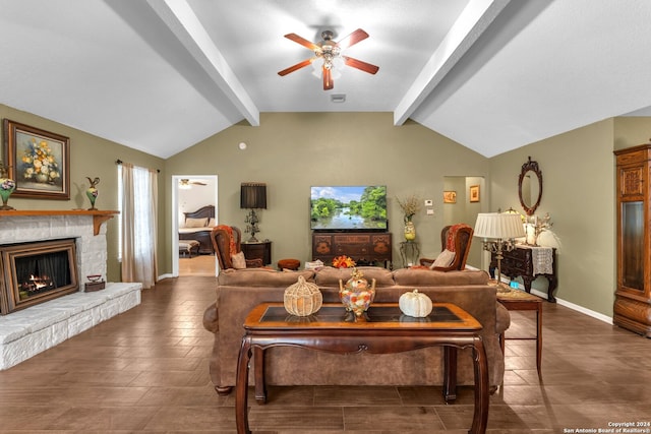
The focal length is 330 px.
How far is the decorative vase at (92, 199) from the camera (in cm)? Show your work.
Opposite edges: (92, 187), (92, 209)
Real size ≈ 30.4 cm
Apparent size = 209 - 187 = 22 px
Depth = focal length × real size / apparent size = 330 × 30.4 / 22 = 456.0 cm
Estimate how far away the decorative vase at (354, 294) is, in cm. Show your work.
Opposite edges: (356, 268), (356, 321)
Real size ≈ 30.4 cm
Apparent size = 321 - 268 = 53 px
Depth = focal length × real size / apparent size = 330 × 30.4 / 53 = 189.3 cm
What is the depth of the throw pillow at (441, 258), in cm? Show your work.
Opposite edges: (446, 249), (432, 268)
Real size ≈ 29.9 cm
Apparent size = √((446 - 432)² + (268 - 249)²) = 24 px
Depth = focal length × real size / apparent size = 330 × 29.9 / 24 = 411.1 cm
